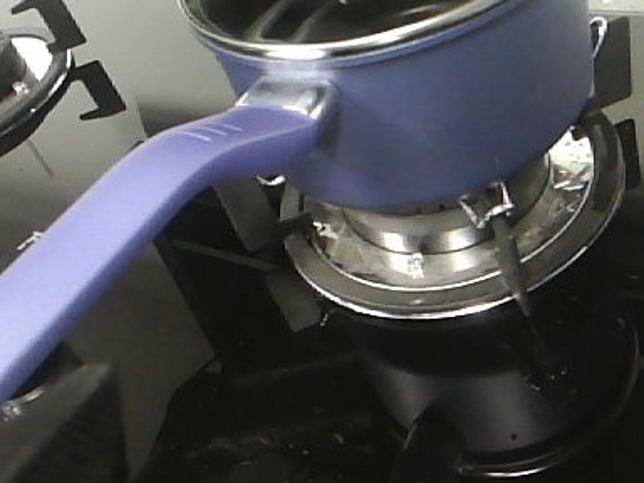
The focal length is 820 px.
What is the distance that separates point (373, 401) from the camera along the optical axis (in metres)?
0.354

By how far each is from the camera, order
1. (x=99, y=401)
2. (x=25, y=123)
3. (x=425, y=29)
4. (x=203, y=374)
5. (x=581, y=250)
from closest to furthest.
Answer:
(x=99, y=401), (x=425, y=29), (x=581, y=250), (x=203, y=374), (x=25, y=123)

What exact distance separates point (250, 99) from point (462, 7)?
82 millimetres

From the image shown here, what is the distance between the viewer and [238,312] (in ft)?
1.380

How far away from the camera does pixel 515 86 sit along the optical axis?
11.55 inches

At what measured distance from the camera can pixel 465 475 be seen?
1.035 ft

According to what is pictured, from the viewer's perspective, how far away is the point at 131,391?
0.408 metres

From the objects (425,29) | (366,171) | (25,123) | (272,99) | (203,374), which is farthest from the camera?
(25,123)

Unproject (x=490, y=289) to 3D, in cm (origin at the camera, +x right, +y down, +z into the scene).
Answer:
(7.6, 2.2, 36.7)

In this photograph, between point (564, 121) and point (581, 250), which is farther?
point (581, 250)

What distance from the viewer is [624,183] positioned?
0.387 metres

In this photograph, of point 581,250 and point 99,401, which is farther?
point 581,250

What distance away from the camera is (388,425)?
34.3 cm

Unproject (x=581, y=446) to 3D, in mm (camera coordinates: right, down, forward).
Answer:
(98, 78, 307)

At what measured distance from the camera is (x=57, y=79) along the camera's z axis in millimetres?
651

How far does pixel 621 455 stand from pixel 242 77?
199 mm

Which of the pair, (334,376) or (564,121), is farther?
(334,376)

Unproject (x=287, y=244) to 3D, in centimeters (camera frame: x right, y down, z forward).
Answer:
(-1.7, 0.1, 42.3)

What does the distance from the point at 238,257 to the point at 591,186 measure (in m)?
0.189

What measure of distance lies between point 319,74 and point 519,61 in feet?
0.235

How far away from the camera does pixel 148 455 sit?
37.6 cm

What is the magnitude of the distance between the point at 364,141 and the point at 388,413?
0.119 m

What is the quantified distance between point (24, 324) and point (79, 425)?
0.386ft
